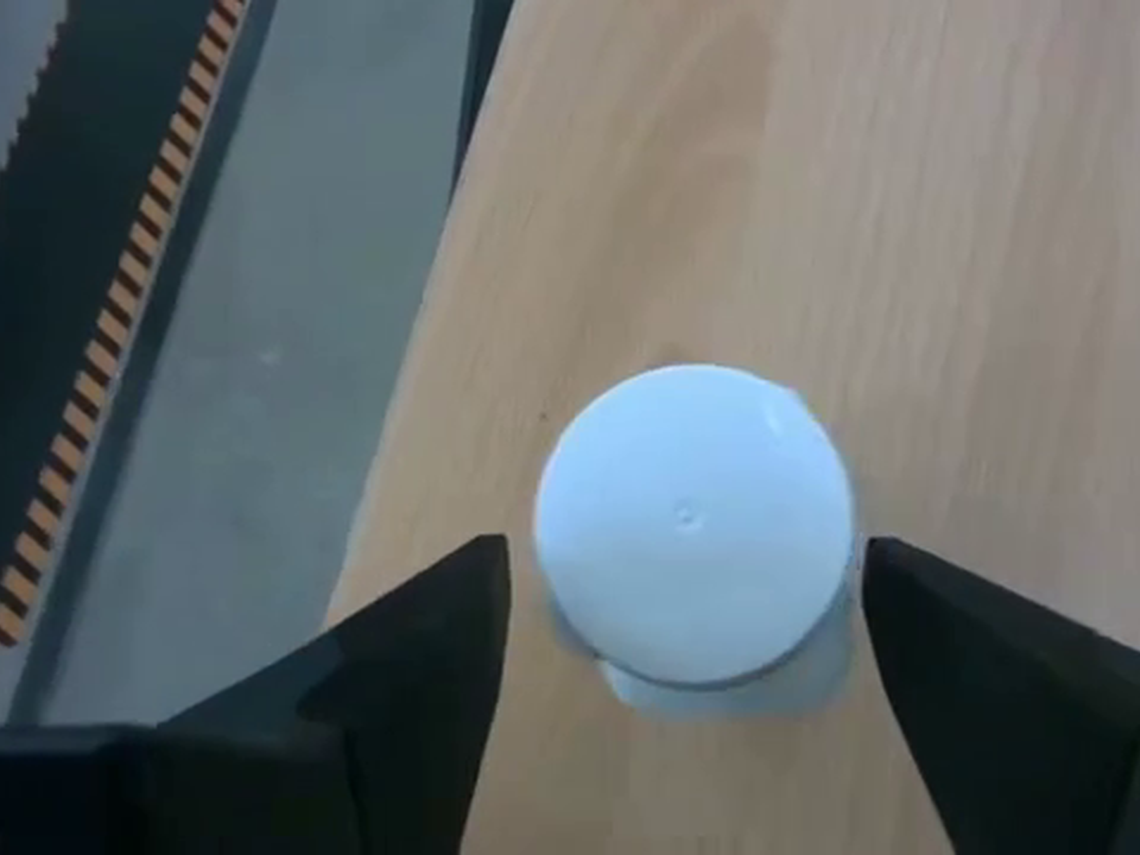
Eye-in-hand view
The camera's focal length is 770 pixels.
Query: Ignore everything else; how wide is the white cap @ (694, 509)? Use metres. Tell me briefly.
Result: 0.038 m wide.
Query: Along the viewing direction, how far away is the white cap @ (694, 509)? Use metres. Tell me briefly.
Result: Somewhere near 0.091 m.
